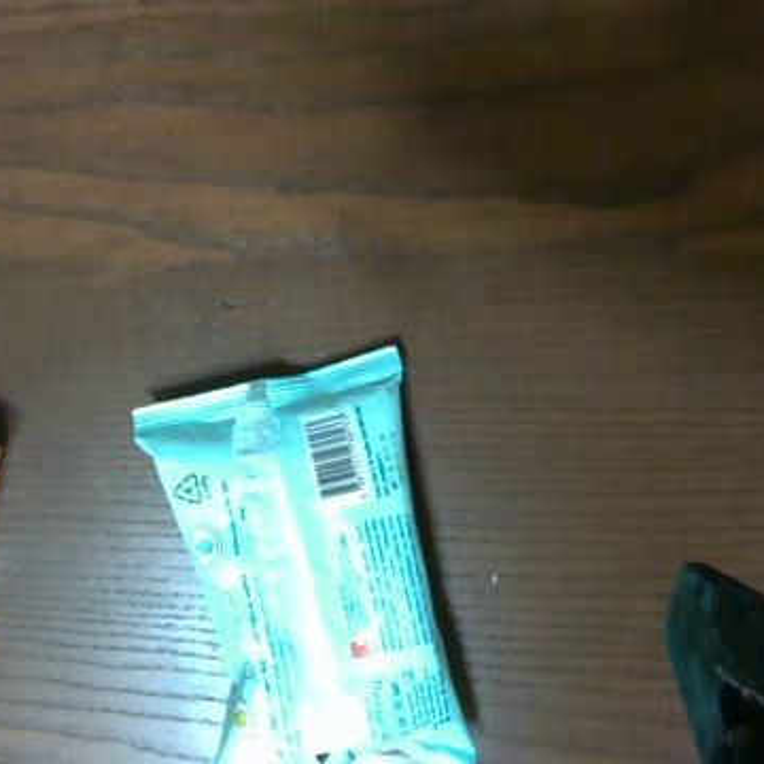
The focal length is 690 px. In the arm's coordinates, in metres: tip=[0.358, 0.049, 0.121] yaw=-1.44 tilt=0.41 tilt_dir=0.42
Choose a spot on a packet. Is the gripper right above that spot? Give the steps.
Packet: at (274, 448)
Where the gripper would land: (355, 484)
Error right in the image: about -0.025 m
Error up in the image: about 0.010 m
Image right, in the arm's axes = (cos(yaw), sin(yaw)) = (cos(-1.44), sin(-1.44)) = (0.130, -0.991)
Image up, in the arm's axes = (-sin(yaw), cos(yaw)) = (0.991, 0.130)
Move = error right * image right + error up * image up = -0.025 * (0.130, -0.991) + 0.010 * (0.991, 0.130) = (0.007, 0.026) m
New position = tip + move = (0.358, 0.049) + (0.007, 0.026) = (0.365, 0.075) m
Length of the move = sqrt(0.007^2 + 0.026^2) = 0.027 m
Lined up (within 0.02 m)? 0.027 >= 0.02, so no
